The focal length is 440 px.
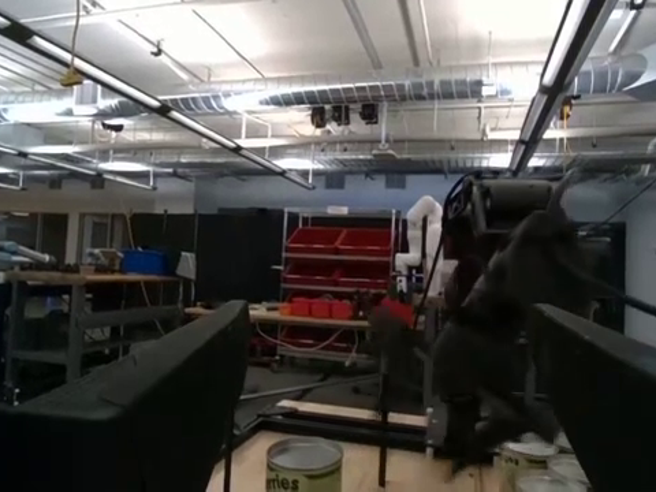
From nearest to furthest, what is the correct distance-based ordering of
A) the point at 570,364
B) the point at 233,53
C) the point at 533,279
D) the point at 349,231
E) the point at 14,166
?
the point at 570,364 → the point at 533,279 → the point at 233,53 → the point at 349,231 → the point at 14,166

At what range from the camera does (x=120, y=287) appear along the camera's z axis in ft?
12.565

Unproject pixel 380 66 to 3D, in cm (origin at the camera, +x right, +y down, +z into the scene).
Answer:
(46.7, -157.2, 385.1)

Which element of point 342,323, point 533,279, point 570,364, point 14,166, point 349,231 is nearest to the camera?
point 570,364

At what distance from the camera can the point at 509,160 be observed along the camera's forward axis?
192.77 inches

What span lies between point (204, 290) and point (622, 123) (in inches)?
179.62

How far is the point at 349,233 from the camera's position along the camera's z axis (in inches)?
184.84

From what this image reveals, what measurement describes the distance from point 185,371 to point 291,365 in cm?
447.2

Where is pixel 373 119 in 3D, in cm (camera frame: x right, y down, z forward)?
(50.1, -135.8, 474.5)

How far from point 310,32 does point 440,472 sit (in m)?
3.493

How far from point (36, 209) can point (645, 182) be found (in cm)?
706.2

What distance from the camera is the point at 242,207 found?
5541 millimetres

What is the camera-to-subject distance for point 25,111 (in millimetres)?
4508

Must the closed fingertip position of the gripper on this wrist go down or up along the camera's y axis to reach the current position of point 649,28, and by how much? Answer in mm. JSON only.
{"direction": "up", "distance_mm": 1594}

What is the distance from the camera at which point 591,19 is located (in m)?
1.897

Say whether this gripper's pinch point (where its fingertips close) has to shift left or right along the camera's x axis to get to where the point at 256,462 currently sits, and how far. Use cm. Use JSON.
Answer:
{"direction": "left", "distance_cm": 12.5}

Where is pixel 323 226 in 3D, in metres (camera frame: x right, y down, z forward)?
(-0.041, -0.216, 4.864)

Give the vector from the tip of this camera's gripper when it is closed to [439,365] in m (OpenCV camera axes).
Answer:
(0.078, 0.083, 0.265)

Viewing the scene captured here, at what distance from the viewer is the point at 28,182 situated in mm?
5593

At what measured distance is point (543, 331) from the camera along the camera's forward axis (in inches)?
3.88

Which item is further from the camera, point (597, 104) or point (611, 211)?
point (611, 211)

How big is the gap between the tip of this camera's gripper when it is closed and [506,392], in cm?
27.6

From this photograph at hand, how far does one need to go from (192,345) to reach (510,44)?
3.990 metres

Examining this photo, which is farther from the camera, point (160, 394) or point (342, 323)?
point (342, 323)

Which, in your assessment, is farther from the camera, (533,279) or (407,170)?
(407,170)

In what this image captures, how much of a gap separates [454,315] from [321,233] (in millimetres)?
4422

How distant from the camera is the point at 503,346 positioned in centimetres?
32.4
